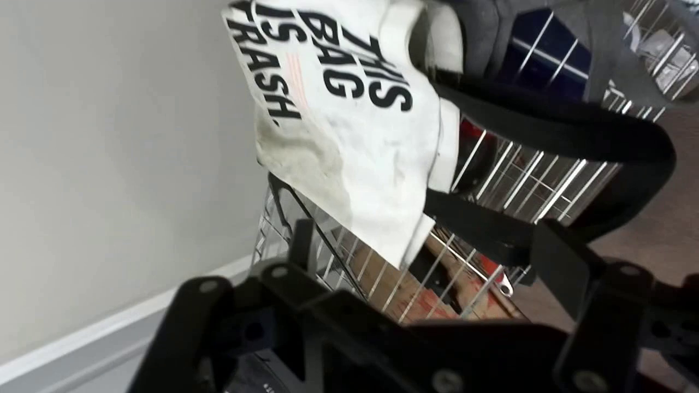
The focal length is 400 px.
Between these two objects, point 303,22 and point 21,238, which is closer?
point 303,22

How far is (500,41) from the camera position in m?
0.368

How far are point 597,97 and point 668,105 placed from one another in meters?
0.047

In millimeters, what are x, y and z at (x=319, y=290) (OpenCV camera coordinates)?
(-9, 25, 106)

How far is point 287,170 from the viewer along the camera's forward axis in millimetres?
612

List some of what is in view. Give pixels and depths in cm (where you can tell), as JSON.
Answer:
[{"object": "white tote bag", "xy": [350, 136], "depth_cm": 53.2}, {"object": "black handle", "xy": [557, 123], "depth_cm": 32.4}, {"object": "wire shelf", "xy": [560, 191]}]

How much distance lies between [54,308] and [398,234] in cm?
70.1

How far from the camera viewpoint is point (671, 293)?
0.113 metres

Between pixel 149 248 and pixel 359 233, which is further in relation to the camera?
pixel 149 248

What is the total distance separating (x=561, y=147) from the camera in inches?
13.23

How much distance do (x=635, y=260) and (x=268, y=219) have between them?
1171 millimetres

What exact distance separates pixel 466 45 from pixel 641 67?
0.138 m

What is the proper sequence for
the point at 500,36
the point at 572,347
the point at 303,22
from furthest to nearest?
the point at 303,22 → the point at 500,36 → the point at 572,347

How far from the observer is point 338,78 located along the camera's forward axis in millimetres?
467

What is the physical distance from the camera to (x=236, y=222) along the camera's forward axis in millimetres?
1038

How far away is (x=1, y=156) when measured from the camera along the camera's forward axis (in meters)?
0.612

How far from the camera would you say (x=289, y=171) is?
2.011ft

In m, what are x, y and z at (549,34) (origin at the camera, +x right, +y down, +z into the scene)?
(0.173, -0.144, 0.353)
